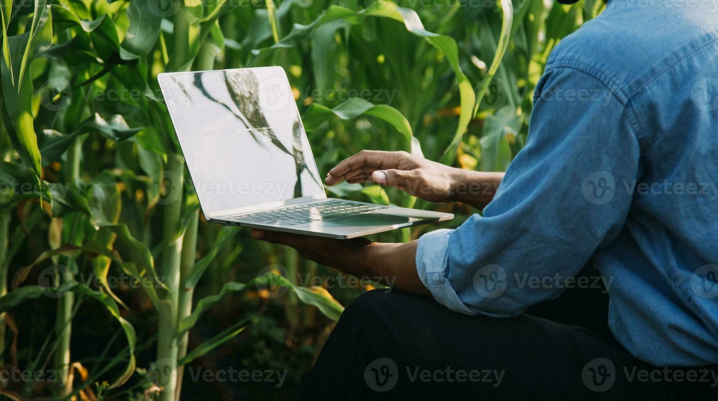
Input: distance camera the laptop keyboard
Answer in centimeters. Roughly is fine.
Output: 137 centimeters
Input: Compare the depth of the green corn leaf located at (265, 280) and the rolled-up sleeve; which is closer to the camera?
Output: The rolled-up sleeve
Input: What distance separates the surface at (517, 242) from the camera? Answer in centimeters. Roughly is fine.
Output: 105 centimeters
